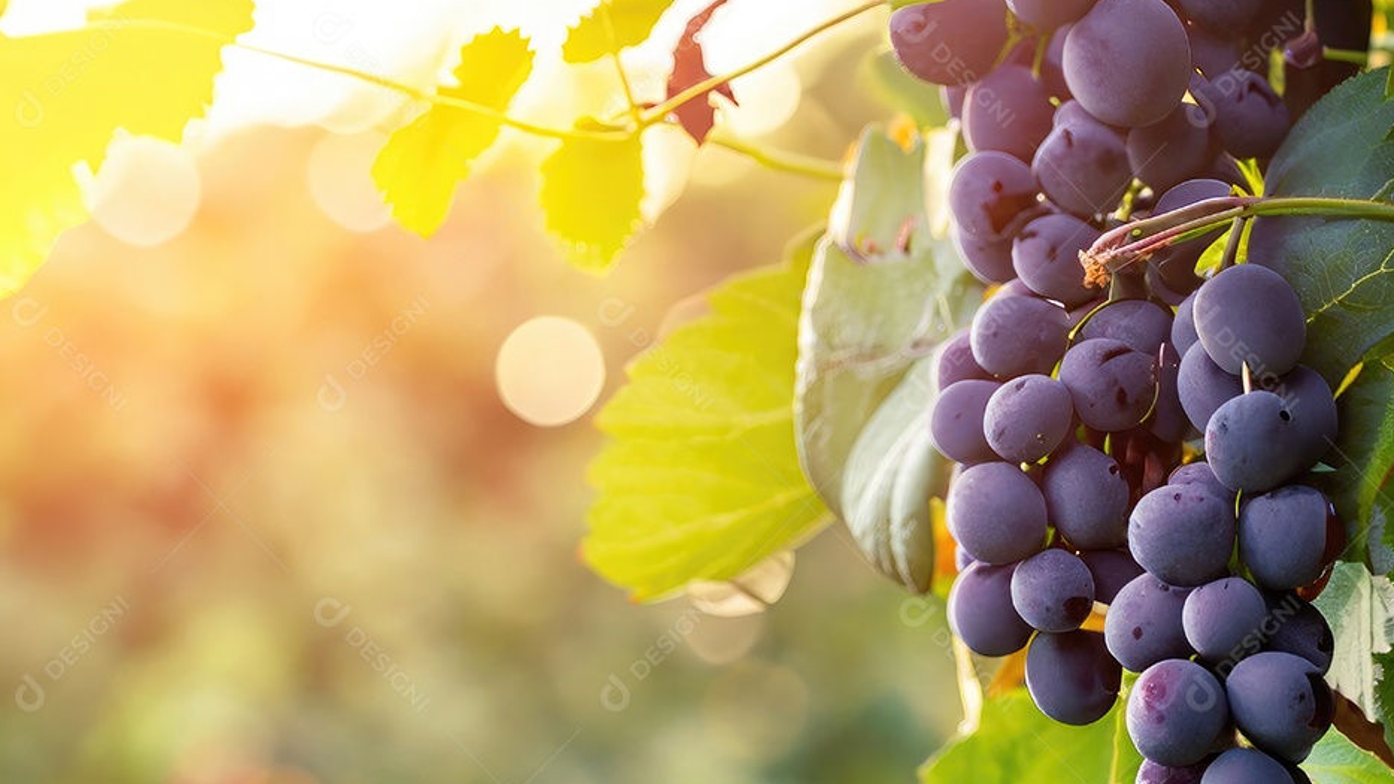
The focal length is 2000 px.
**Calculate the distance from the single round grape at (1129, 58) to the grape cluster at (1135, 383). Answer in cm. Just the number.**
4.2

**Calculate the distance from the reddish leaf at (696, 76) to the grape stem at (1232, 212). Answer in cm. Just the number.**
10.3

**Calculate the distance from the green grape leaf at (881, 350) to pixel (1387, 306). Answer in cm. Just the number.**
10.0

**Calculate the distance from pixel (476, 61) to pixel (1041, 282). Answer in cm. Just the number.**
9.7

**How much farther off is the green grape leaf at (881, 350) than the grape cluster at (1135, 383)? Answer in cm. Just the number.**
7.3

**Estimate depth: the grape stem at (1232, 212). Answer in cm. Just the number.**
25.3

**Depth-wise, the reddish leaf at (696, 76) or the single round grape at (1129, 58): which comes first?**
single round grape

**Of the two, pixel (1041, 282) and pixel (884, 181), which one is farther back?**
pixel (884, 181)

